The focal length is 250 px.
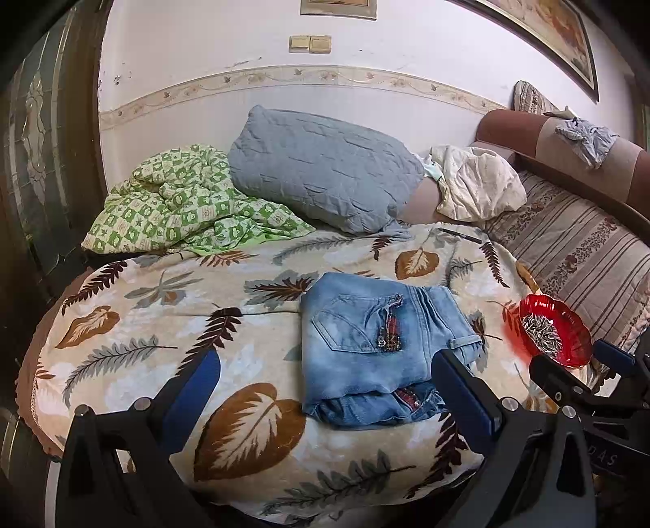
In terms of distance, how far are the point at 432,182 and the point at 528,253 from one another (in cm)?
41.9

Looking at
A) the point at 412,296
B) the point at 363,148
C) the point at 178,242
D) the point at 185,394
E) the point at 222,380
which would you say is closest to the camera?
the point at 185,394

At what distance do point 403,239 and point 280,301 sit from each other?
0.42m

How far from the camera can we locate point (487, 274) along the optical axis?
54.1 centimetres

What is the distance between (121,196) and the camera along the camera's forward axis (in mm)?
588

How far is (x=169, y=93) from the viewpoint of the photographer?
717 mm

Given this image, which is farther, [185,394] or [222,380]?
[222,380]

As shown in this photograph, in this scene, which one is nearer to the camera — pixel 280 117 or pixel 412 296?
pixel 412 296

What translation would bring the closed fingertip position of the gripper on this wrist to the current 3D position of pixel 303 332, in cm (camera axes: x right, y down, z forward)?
(-2.7, 3.7, 19.8)

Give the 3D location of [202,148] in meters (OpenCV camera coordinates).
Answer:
(-0.427, -0.456, 0.716)

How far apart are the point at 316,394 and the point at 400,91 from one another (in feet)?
3.76

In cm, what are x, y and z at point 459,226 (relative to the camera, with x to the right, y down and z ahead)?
(48.8, -18.8, 79.1)

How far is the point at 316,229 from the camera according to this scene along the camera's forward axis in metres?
0.72

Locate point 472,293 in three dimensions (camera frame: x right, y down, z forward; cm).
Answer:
(33.1, 3.3, 48.4)

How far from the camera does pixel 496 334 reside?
1.233 ft

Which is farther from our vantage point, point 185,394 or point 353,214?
point 353,214

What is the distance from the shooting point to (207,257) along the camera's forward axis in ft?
1.83

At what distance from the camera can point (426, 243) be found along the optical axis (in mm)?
663

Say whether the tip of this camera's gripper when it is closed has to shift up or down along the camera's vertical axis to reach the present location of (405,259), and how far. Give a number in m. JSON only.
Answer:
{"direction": "up", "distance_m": 0.081}

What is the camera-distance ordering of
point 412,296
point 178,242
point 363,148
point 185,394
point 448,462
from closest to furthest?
point 185,394 → point 448,462 → point 412,296 → point 178,242 → point 363,148

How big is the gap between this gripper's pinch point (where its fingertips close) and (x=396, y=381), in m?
0.15

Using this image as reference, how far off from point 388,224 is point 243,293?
50.4cm

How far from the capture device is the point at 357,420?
22.1 centimetres

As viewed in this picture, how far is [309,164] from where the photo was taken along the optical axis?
2.157ft

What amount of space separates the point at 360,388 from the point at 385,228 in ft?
1.79

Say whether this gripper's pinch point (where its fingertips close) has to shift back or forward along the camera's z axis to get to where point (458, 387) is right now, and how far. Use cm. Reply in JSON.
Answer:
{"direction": "back", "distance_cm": 4.8}

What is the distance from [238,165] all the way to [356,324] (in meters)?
0.63
